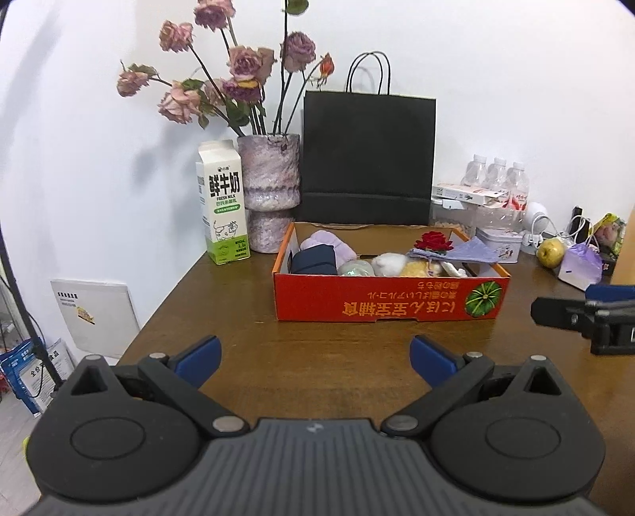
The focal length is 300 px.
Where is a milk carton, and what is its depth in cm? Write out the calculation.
Location: (222, 206)
Edges: (201, 204), (244, 200)
Size in the image = √((244 - 201)² + (204 - 200)²) = 43 px
True size ≈ 8.0 cm
Depth = focal length · true size / size in the image = 300 · 8.0 / 43 = 55.8 cm
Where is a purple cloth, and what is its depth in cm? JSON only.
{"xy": [471, 251], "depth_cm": 43.9}
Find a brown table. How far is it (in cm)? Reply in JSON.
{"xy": [309, 357], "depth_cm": 32.9}
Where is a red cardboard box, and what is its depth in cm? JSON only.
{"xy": [390, 299], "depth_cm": 36.8}
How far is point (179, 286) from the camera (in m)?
0.48
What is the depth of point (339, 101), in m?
0.49
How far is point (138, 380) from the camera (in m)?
0.08
